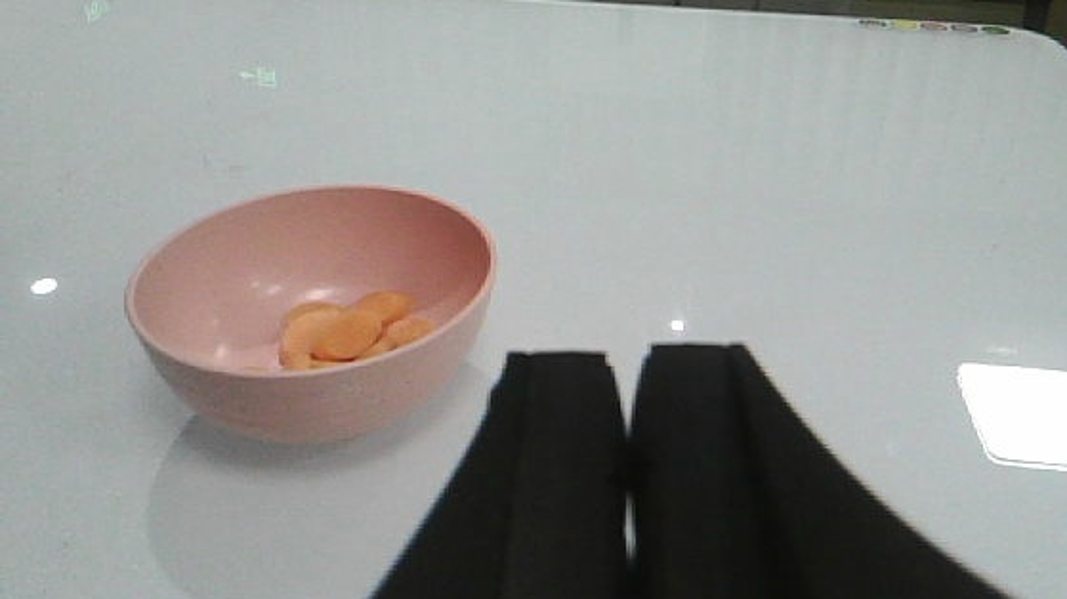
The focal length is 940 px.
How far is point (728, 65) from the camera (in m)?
0.766
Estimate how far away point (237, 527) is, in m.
0.321
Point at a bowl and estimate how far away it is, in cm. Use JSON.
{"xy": [210, 296], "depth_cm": 36.9}
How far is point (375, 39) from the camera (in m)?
0.784
